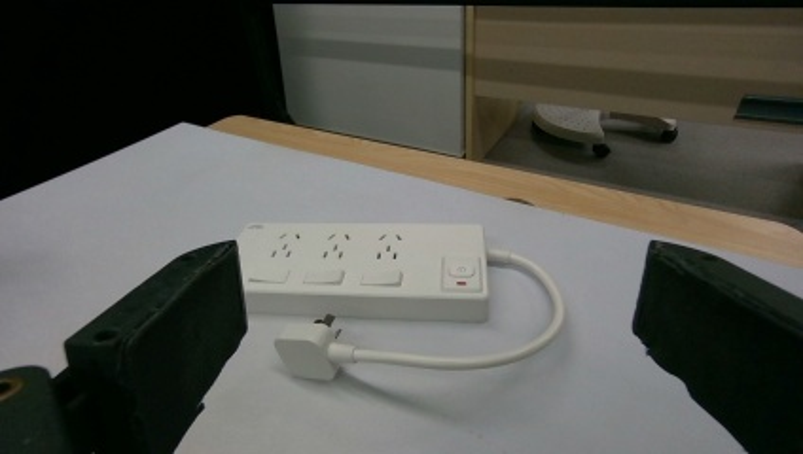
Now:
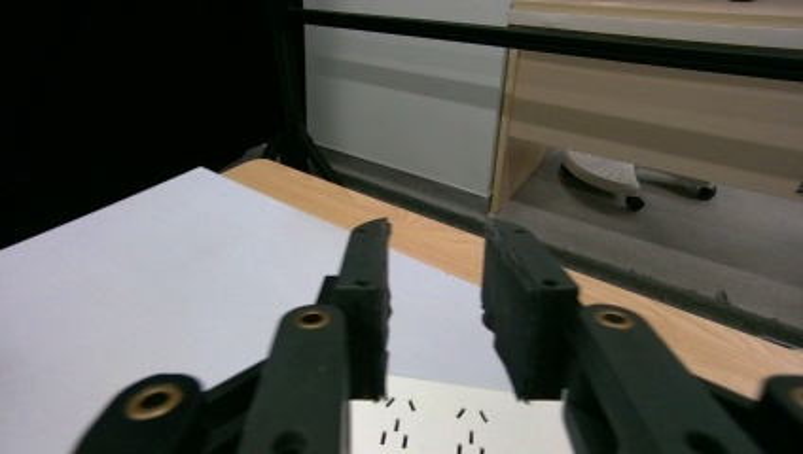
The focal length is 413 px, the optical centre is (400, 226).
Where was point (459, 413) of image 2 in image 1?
[381, 237]
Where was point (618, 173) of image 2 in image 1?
[584, 123]
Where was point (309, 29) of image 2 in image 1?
[278, 10]
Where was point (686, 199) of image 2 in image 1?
[649, 143]
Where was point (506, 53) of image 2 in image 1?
[463, 16]
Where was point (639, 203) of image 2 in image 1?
[605, 150]
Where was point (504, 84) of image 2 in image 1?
[465, 45]
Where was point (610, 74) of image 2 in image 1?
[560, 25]
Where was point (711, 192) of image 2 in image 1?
[672, 133]
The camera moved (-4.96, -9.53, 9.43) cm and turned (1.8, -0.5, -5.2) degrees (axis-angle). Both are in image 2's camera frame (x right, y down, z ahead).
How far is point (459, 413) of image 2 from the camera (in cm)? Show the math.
In image 1: (381, 237)
Lens distortion: small
Without the rotation = (381, 237) rotated by (-1.8, 0.5, 5.2) degrees = (383, 248)
Disparity in y = 248 − 413 = -165 px
Pixels from centre = 248 − 226 = 22 px
Depth = (focal length × move down − pixels from centre × move ahead) ÷ disparity = (413 × (-9.53) − 22 × 9.43) ÷ (-165) = (-3935.89 − 207.46) ÷ (-165) = -4143.35 ÷ (-165) = 25.1 cm
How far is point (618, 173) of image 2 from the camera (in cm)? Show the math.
In image 1: (584, 123)
Lens distortion: small
Without the rotation = (584, 123) rotated by (-1.8, 0.5, 5.2) degrees = (595, 153)
Disparity in x = 595 − 618 = -23 px
Pixels from centre = 595 − 400 = 195 px
Depth = (focal length × move right − pixels from centre × move ahead) ÷ disparity = (413 × (-4.96) − 195 × 9.43) ÷ (-23) = (-2048.48 − 1838.85) ÷ (-23) = -3887.33 ÷ (-23) = 169.0 cm
